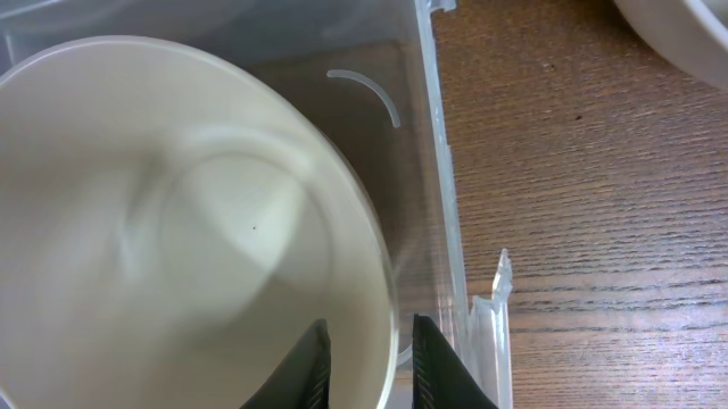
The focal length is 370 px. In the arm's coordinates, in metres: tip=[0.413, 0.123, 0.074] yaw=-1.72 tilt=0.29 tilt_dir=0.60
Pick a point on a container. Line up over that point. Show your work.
Container: pixel (339, 52)
Where the gripper would land: (397, 240)
Offset right in the picture ~ -0.027 m
Offset up in the picture ~ 0.084 m
Picture right, in the arm's axes = (cos(yaw), sin(yaw)) = (cos(-1.72), sin(-1.72)) = (-0.149, -0.989)
Picture up, in the arm's axes = (-sin(yaw), cos(yaw)) = (0.989, -0.149)
Move = offset right * picture right + offset up * picture up = -0.027 * (-0.149, -0.989) + 0.084 * (0.989, -0.149) = (0.087, 0.014) m
Goal = tip + move = (0.413, 0.123) + (0.087, 0.014) = (0.500, 0.137) m
Length of the move = sqrt(0.087**2 + 0.014**2) = 0.088 m
Lined up before moving (within 0.02 m)? 0.088 >= 0.02, so no
